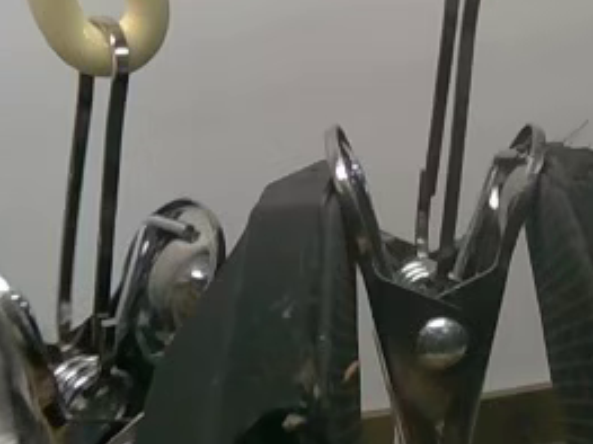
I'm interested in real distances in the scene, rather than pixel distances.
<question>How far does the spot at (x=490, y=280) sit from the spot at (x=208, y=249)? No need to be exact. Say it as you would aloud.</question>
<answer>thirty-six millimetres</answer>
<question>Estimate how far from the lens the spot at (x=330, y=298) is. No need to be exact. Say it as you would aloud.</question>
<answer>eighty millimetres</answer>
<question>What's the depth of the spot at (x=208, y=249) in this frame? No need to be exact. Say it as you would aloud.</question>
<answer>one hundred fifteen millimetres</answer>
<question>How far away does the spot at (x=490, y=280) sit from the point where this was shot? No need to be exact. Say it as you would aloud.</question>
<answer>one hundred two millimetres</answer>
